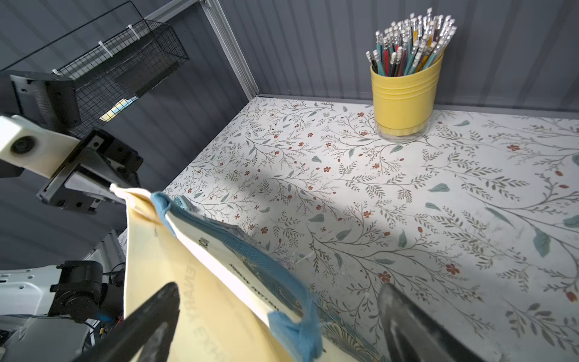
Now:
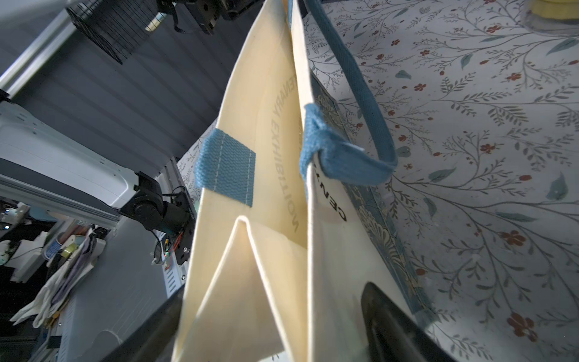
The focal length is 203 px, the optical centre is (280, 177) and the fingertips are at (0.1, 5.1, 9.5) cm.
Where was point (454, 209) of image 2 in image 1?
[352, 260]
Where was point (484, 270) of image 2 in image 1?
[372, 303]
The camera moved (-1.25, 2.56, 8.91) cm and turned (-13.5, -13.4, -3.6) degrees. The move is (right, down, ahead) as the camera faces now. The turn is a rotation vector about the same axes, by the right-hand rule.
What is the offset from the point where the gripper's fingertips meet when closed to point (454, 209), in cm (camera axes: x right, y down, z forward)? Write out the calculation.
Same point in image 1: (352, 260)
Lens distortion: small
With the camera's turn undone = (352, 260) rotated by (13.5, 13.4, 3.6) degrees = (399, 220)
Shift in x = 399 - 454 = -55 px
Pixels from centre = 399 - 280 = 119 px
Depth = (focal length · move right - pixels from centre · move ahead) / shift = (203 · (-1.25) - 119 · 8.91) / (-55) = (-253.75 - 1060.29) / (-55) = -1314.04 / (-55) = 23.9 cm
Right of the camera ≈ 20.6 cm
Down from the camera ≈ 3.5 cm
From the fingertips = (right, down, depth) - fingertips = (20.6, 3.5, 23.9) - (0.1, 5.1, 9.5) = (20.5, -1.6, 14.4) cm
Between the fingers? no
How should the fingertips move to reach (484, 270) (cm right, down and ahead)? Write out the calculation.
Same point in image 1: (372, 303)
Lens distortion: small
With the camera's turn undone = (372, 303) rotated by (13.5, 13.4, 3.6) degrees = (414, 263)
Shift in x = 414 - 484 = -70 px
Pixels from centre = 414 - 280 = 134 px
Depth = (focal length · move right - pixels from centre · move ahead) / shift = (203 · (-1.25) - 134 · 8.91) / (-70) = (-253.75 - 1193.94) / (-70) = -1447.69 / (-70) = 20.7 cm
Right of the camera ≈ 20.9 cm
Down from the camera ≈ 8.8 cm
From the fingertips = (right, down, depth) - fingertips = (20.9, 8.8, 20.7) - (0.1, 5.1, 9.5) = (20.8, 3.7, 11.2) cm
Between the fingers? no
